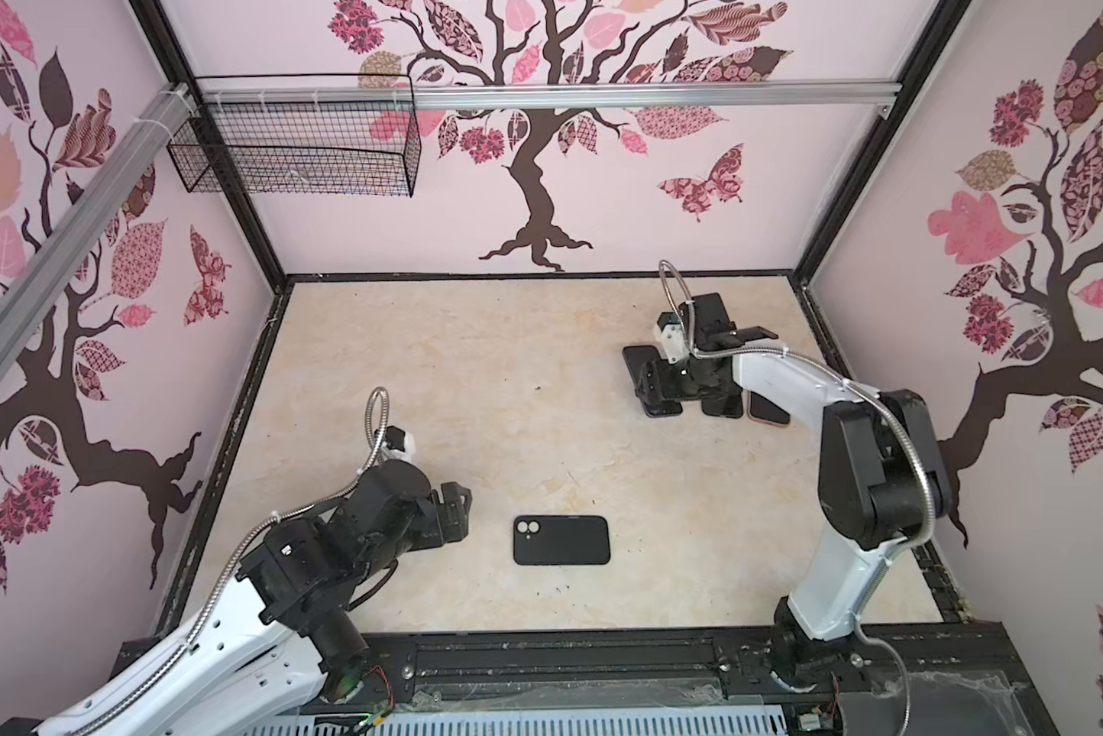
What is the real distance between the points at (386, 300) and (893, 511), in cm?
96.8
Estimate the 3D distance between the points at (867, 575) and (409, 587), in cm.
59.6
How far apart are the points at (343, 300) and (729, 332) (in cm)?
80.9
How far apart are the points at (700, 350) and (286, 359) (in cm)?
78.7
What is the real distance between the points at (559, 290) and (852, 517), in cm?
79.0
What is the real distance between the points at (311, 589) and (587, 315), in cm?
80.7
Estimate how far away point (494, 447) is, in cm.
97.2
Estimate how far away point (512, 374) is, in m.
1.07
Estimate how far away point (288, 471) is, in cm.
94.2
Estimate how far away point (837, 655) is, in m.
0.69
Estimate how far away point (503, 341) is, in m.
1.13
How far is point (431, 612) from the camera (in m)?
0.81
